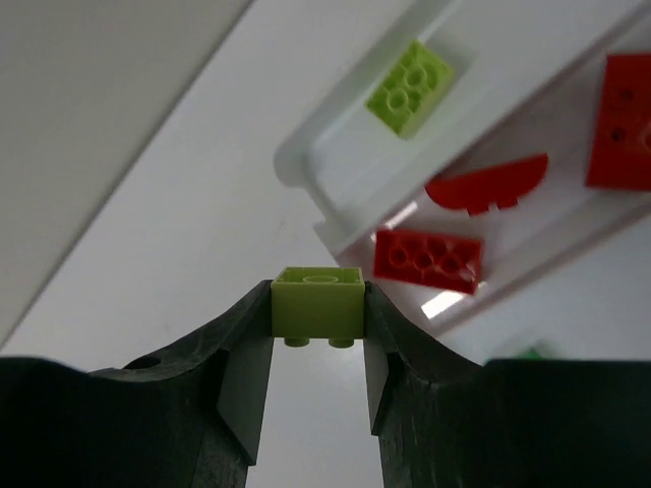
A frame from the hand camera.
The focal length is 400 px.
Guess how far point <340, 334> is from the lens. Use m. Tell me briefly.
Depth: 0.132 metres.
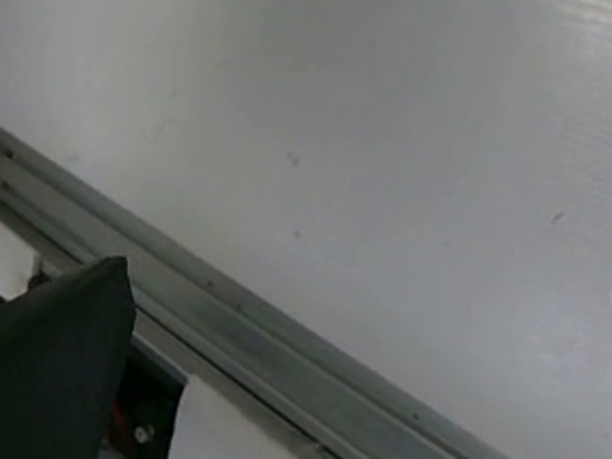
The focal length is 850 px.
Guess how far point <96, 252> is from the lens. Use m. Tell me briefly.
Depth: 0.638 metres.
